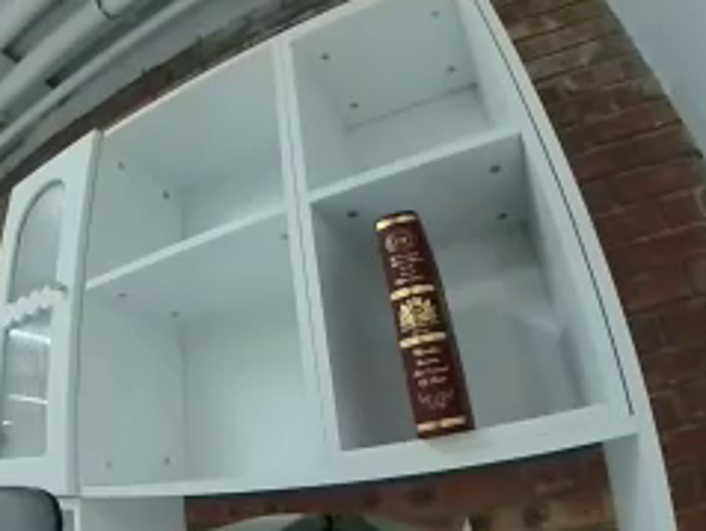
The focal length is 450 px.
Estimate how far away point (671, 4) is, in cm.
55.3
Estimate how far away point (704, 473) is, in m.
0.520
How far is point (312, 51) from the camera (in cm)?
65.9
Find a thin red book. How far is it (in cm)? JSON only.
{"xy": [422, 324], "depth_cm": 41.0}
